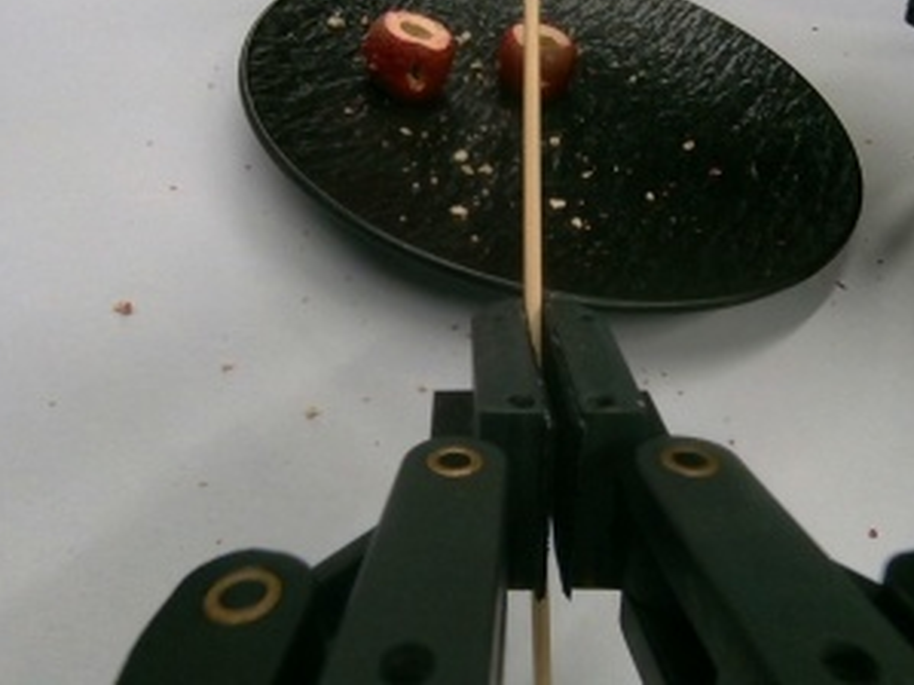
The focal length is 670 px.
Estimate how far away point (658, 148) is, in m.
0.23
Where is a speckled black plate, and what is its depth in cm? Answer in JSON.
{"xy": [704, 172], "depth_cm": 22.5}
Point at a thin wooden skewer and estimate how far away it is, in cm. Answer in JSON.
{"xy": [533, 316], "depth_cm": 10.2}
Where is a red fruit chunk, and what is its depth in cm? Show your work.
Pixel: (408, 47)
Endpoints: (364, 41), (448, 69)
Span in the image = sqrt((448 - 364)^2 + (69 - 41)^2) = 89 px
Physical span ≈ 2.9 cm
Depth = focal length * physical span / span in the image = 670 * 2.9 / 89 = 21.8 cm
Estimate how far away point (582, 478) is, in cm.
7.5
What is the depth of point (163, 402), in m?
0.15
